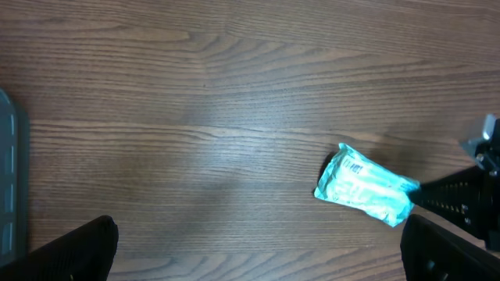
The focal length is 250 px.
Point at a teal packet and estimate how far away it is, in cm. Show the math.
Location: (358, 184)
Endpoints: (326, 168), (410, 210)
Apparent span = √((410 - 326)² + (210 - 168)²) = 94 px
True span ≈ 12.6 cm
Depth = focal length × true span / apparent span = 250 × 12.6 / 94 = 33.5 cm
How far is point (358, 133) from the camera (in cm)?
36.5
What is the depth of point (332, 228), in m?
0.349
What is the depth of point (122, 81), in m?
0.310
